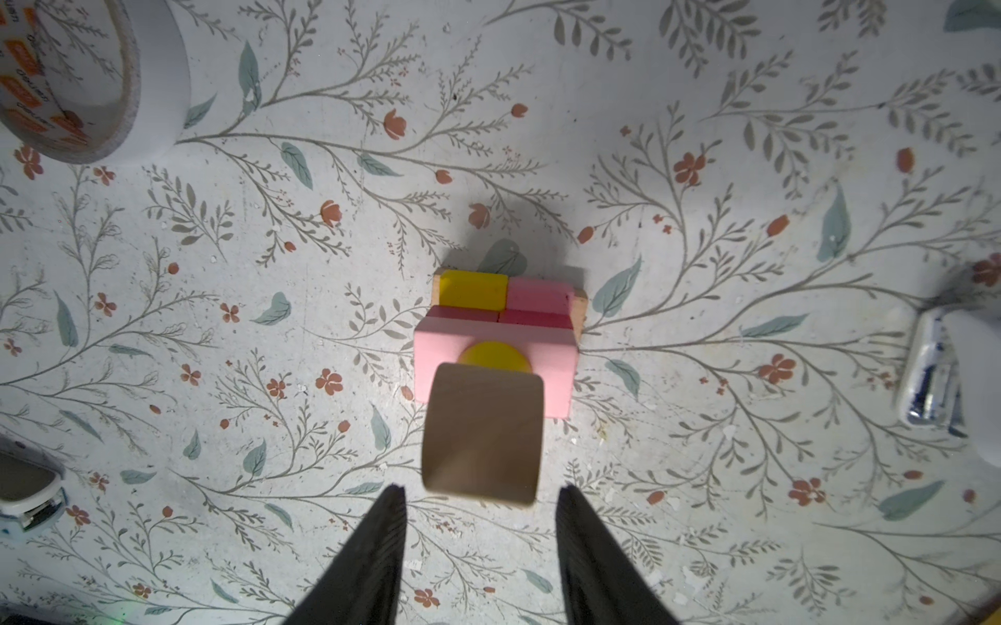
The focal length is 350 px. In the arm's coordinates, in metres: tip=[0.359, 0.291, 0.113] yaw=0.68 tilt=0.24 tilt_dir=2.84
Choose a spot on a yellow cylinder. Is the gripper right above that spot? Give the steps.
Yellow cylinder: at (494, 354)
Where the gripper would land: (505, 351)
Gap right in the image ~ 0.000 m
Gap up in the image ~ 0.026 m
Image right, in the arm's axes = (cos(yaw), sin(yaw)) = (cos(0.68), sin(0.68)) = (0.778, 0.629)
Image up, in the arm's axes = (-sin(yaw), cos(yaw)) = (-0.629, 0.778)
Move = gap right * image right + gap up * image up = 0.000 * (0.778, 0.629) + 0.026 * (-0.629, 0.778) = (-0.016, 0.020) m
New position = tip + move = (0.359, 0.291) + (-0.016, 0.020) = (0.343, 0.311) m
Distance to move = sqrt((-0.016)**2 + 0.020**2) = 0.026 m
Lined up (within 0.02 m)? 0.026 >= 0.02, so no
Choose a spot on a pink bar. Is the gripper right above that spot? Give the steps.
Pink bar: at (556, 373)
Where the gripper would land: (505, 351)
Gap right in the image ~ 0.022 m
Gap up in the image ~ 0.018 m (measured parallel to the ground, though from here the point appears below the landing spot)
Image right, in the arm's axes = (cos(yaw), sin(yaw)) = (cos(0.68), sin(0.68)) = (0.778, 0.629)
Image up, in the arm's axes = (-sin(yaw), cos(yaw)) = (-0.629, 0.778)
Move = gap right * image right + gap up * image up = 0.022 * (0.778, 0.629) + 0.018 * (-0.629, 0.778) = (0.006, 0.028) m
New position = tip + move = (0.359, 0.291) + (0.006, 0.028) = (0.365, 0.319) m
Distance to move = sqrt(0.006**2 + 0.028**2) = 0.029 m
Lined up (within 0.02 m)? 0.029 >= 0.02, so no
